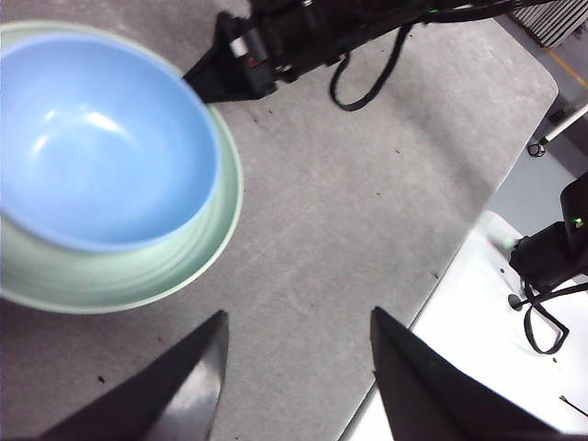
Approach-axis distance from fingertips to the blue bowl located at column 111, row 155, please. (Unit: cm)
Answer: Approximately 18.8 centimetres
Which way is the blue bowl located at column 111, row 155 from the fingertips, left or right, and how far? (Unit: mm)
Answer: 134 millimetres to the left
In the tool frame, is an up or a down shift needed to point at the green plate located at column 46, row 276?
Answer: Down
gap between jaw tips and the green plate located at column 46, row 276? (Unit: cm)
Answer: Approximately 20.0 centimetres
